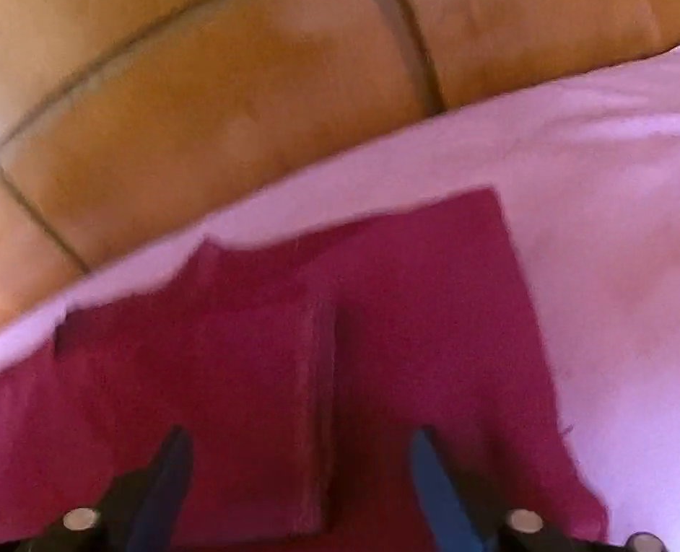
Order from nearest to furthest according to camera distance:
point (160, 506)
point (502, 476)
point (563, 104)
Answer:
1. point (160, 506)
2. point (502, 476)
3. point (563, 104)

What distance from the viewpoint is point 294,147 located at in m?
0.387

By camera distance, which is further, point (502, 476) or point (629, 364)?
point (629, 364)

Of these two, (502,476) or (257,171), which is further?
(257,171)

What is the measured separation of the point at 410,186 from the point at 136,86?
239mm

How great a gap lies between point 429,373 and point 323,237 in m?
0.118

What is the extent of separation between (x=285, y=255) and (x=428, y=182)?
0.116 metres

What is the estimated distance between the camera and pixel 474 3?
0.326m

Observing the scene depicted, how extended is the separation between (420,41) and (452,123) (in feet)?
0.268

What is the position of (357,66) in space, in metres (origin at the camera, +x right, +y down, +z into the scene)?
(0.018, -0.180, 0.351)

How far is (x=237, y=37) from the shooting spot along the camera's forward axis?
0.319 metres

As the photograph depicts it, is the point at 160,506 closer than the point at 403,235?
Yes

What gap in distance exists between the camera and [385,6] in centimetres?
32.2

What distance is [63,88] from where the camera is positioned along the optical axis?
30.5 cm

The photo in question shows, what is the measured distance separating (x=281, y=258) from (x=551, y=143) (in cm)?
20.1

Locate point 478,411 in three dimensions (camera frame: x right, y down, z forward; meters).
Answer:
(0.046, 0.043, 0.137)

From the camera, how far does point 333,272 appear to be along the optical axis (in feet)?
0.653

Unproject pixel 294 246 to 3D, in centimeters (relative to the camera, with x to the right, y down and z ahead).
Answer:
(-2.6, -1.7, 25.2)

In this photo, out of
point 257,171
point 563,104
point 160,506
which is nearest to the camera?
point 160,506

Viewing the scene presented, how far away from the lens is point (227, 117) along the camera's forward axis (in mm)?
361

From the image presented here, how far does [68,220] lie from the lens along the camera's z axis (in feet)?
1.265

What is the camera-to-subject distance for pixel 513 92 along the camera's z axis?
0.352 metres
